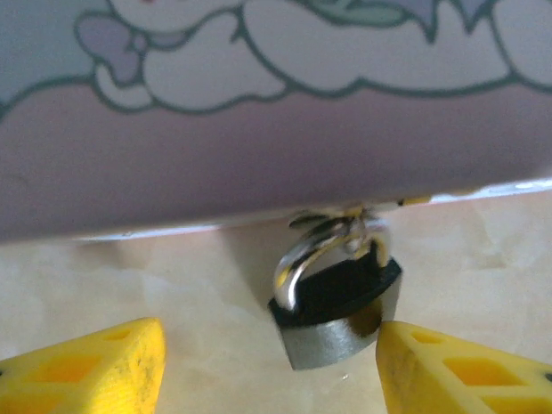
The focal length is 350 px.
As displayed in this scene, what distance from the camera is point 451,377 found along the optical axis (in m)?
0.063

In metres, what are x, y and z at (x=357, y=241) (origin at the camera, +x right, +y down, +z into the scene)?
(0.016, 0.007, 0.068)

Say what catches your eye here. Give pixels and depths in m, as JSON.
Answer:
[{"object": "worktop", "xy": [124, 278], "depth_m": 0.101}, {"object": "pale blue tin", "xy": [257, 126], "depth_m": 0.033}, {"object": "padlock", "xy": [341, 314], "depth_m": 0.077}]

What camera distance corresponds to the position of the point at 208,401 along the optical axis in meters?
0.099

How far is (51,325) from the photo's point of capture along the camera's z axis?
0.098m

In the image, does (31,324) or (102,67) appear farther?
(31,324)

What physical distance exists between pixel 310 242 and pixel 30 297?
0.086 metres

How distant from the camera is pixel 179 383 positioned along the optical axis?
9.9 centimetres

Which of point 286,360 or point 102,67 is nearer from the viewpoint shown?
point 102,67

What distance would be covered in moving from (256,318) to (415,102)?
3.29 inches

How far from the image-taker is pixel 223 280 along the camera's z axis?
10.3 centimetres

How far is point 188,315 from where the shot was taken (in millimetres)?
101

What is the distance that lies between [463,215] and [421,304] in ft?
0.100

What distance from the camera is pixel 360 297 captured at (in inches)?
3.09

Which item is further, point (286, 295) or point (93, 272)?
point (93, 272)

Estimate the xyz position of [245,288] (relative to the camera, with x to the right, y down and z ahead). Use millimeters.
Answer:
(-9, 24, 103)

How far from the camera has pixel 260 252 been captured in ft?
0.344
